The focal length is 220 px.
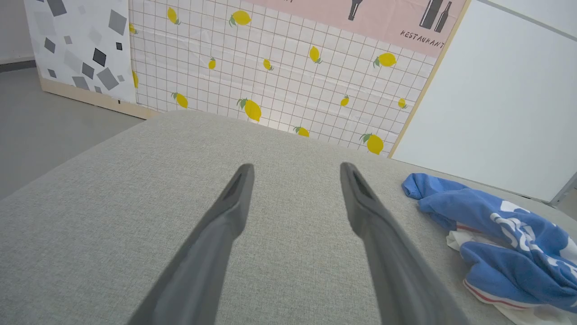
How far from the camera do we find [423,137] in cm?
114.0

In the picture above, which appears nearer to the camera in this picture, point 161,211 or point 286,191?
point 161,211

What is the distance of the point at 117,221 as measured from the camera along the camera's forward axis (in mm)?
217

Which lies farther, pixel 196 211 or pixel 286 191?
pixel 286 191

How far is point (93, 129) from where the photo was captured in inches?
36.85

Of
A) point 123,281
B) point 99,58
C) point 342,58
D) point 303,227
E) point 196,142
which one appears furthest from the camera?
point 99,58

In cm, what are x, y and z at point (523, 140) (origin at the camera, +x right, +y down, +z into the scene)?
(123.2, -6.9, 108.2)

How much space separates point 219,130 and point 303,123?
62.4cm

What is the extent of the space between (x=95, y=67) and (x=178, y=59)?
1.449ft

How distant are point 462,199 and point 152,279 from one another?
36.0 cm

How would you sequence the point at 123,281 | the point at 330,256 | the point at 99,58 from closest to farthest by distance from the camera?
the point at 123,281, the point at 330,256, the point at 99,58

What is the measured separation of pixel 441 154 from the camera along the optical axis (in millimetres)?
1172

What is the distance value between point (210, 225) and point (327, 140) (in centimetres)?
97.4

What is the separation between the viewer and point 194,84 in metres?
0.977

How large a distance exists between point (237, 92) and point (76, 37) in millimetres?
771

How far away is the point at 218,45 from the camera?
886 mm

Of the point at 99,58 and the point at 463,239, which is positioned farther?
the point at 99,58

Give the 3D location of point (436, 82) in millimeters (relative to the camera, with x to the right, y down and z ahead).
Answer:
(694, -333, 1005)

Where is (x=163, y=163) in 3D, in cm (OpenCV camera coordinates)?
(-17.6, 1.4, 30.7)

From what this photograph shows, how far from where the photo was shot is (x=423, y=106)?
1062 mm

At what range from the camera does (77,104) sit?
3.525ft

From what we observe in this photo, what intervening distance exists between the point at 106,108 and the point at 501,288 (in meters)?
1.504

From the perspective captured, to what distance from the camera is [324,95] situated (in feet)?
3.078
